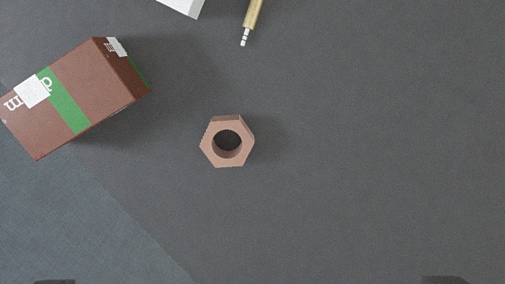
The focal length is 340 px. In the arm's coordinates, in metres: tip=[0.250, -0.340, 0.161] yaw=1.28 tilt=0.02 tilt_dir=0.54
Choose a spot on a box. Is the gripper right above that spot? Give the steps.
Box: pixel (72, 95)
Where the gripper would land: (244, 114)
Error right in the picture ≈ -0.117 m
Error up in the picture ≈ 0.024 m
Picture right, in the arm's axes = (cos(yaw), sin(yaw)) = (cos(1.28), sin(1.28)) = (0.287, 0.958)
Picture up, in the arm's axes = (-sin(yaw), cos(yaw)) = (-0.958, 0.287)
Move = error right * picture right + error up * picture up = -0.117 * (0.287, 0.958) + 0.024 * (-0.958, 0.287) = (-0.057, -0.105) m
New position = tip + move = (0.250, -0.340) + (-0.057, -0.105) = (0.193, -0.445) m
Distance to move = sqrt((-0.057)^2 + (-0.105)^2) = 0.119 m
Lined up (within 0.02 m)? 0.119 >= 0.02, so no
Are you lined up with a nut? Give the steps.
Nut: pixel (222, 155)
Where the gripper would land: (244, 114)
Error right in the picture ≈ -0.018 m
Error up in the picture ≈ -0.031 m
Picture right, in the arm's axes = (cos(yaw), sin(yaw)) = (cos(1.28), sin(1.28)) = (0.287, 0.958)
Picture up, in the arm's axes = (-sin(yaw), cos(yaw)) = (-0.958, 0.287)
Move = error right * picture right + error up * picture up = -0.018 * (0.287, 0.958) + (-0.031) * (-0.958, 0.287) = (0.025, -0.026) m
New position = tip + move = (0.250, -0.340) + (0.025, -0.026) = (0.275, -0.366) m
Distance to move = sqrt(0.025^2 + (-0.026)^2) = 0.036 m
Lined up (within 0.02 m)? 0.036 >= 0.02, so no
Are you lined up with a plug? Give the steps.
Plug: pixel (251, 18)
Where the gripper would land: (244, 114)
Error right in the picture ≈ 0.006 m
Error up in the picture ≈ 0.075 m
Picture right, in the arm's axes = (cos(yaw), sin(yaw)) = (cos(1.28), sin(1.28)) = (0.287, 0.958)
Picture up, in the arm's axes = (-sin(yaw), cos(yaw)) = (-0.958, 0.287)
Move = error right * picture right + error up * picture up = 0.006 * (0.287, 0.958) + 0.075 * (-0.958, 0.287) = (-0.070, 0.027) m
New position = tip + move = (0.250, -0.340) + (-0.070, 0.027) = (0.180, -0.313) m
Distance to move = sqrt((-0.070)^2 + 0.027^2) = 0.075 m
Lined up (within 0.02 m)? 0.075 >= 0.02, so no
